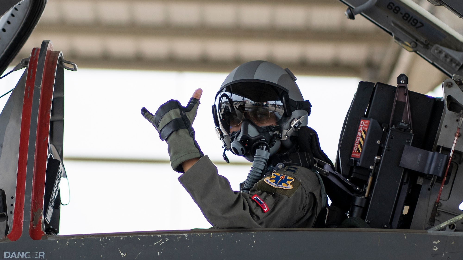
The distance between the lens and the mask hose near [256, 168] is 2.2 m.
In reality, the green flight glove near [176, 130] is 0.1 m wide.
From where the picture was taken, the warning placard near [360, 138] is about 2.2 m away.
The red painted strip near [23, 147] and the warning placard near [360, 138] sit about 1.1 m from each other.
